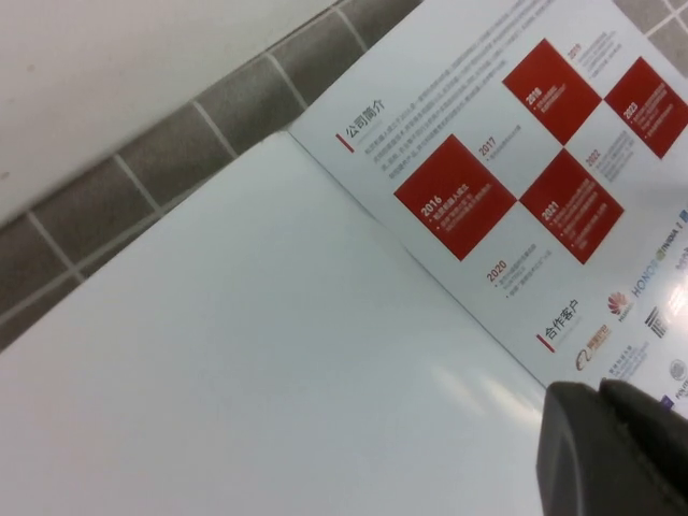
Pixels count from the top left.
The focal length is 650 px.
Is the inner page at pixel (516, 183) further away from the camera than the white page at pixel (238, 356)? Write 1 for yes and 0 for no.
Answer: 1
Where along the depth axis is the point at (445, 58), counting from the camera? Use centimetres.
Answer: 39.7 cm
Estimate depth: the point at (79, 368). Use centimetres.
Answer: 27.9 cm
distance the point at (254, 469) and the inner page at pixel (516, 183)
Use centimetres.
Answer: 21.9 cm
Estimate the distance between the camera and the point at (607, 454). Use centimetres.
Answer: 8.5 cm
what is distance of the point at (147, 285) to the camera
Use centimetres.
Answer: 29.5 cm
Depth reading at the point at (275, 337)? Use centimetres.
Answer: 31.0 cm
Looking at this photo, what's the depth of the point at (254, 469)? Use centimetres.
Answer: 29.3 cm
